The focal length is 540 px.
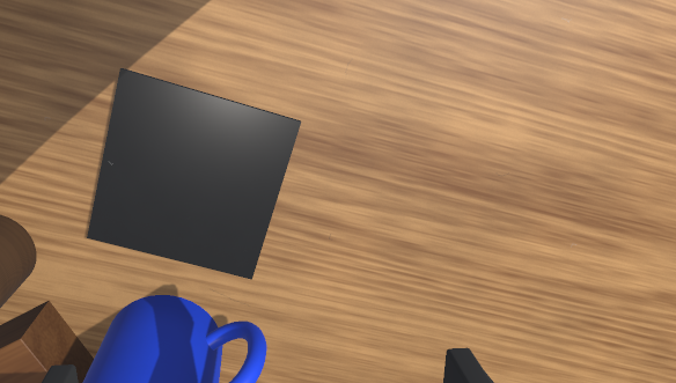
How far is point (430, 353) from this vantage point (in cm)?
36.1

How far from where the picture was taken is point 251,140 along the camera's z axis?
297mm

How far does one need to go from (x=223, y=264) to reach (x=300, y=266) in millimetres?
47

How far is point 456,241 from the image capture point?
0.339 m

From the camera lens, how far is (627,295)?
36.7 cm

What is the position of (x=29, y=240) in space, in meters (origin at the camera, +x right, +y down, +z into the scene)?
(-0.179, 0.028, 0.296)

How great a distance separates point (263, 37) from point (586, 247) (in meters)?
0.234

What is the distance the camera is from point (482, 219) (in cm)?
33.6

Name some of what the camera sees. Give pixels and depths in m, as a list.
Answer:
- mug (163, 381): 0.249 m
- tile (190, 175): 0.298 m

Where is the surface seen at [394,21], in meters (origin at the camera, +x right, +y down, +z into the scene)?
(0.029, -0.090, 0.294)

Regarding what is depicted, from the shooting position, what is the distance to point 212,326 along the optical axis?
0.324m

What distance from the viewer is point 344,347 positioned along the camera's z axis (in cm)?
35.1

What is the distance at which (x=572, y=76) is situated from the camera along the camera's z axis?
317 mm
